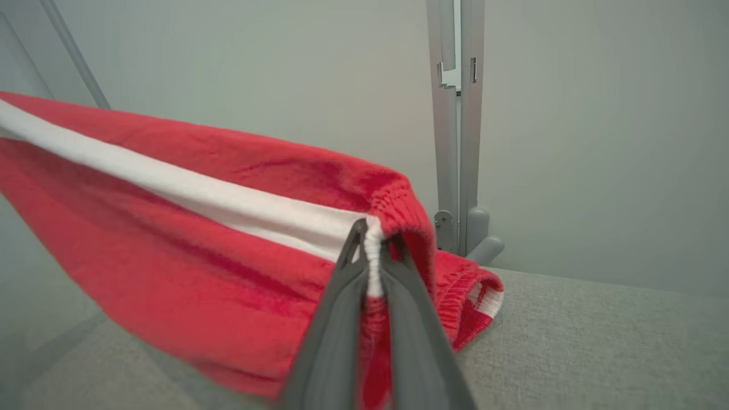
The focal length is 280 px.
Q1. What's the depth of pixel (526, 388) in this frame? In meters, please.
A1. That's 0.159 m.

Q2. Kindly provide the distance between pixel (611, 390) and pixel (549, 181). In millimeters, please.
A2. About 377 mm apart.

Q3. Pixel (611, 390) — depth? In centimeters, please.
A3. I'd estimate 15.1 cm.

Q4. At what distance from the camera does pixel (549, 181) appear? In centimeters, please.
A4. Close to 45.8 cm.

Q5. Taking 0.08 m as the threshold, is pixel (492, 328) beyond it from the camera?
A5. yes

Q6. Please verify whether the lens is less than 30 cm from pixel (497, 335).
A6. yes

